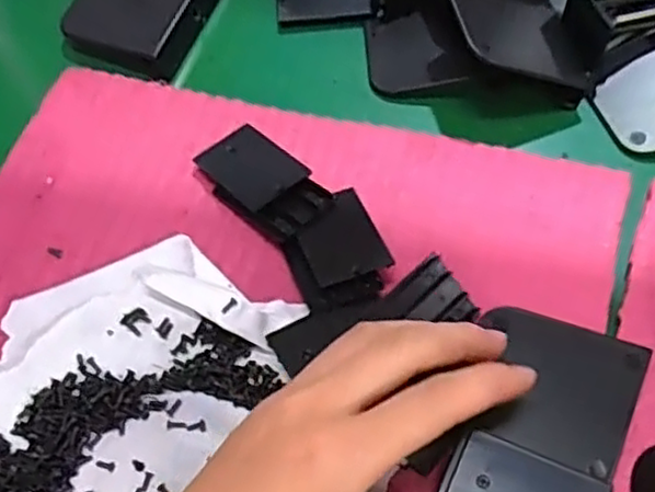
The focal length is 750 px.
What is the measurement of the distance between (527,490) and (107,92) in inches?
12.09

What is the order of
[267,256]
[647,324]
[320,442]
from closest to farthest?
[320,442], [647,324], [267,256]

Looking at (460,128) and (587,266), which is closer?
(587,266)

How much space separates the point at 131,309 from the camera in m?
0.350

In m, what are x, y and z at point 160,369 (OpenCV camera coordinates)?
(-0.074, 0.056, 0.333)

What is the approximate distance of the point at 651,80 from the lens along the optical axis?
1.325 ft

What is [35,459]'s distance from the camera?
1.018ft

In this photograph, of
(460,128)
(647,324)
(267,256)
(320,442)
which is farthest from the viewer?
(460,128)

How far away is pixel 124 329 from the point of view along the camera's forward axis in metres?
0.346

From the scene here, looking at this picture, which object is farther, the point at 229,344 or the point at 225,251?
the point at 225,251

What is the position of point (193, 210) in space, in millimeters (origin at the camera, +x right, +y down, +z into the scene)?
(-67, -16, 384)

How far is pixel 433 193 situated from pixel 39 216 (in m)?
0.198

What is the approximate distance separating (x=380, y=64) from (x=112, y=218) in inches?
6.66

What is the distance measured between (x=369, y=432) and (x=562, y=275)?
15.5cm

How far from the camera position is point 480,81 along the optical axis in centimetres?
41.7

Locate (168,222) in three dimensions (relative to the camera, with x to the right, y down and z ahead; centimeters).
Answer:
(-7.9, -1.0, 38.0)

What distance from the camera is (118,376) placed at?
13.11 inches

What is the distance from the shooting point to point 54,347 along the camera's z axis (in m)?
0.342

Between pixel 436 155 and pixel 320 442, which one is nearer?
pixel 320 442

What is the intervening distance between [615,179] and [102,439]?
0.272m

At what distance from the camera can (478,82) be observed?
1.366 ft

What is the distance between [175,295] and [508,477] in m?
0.167

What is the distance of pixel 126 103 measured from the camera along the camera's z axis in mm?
425
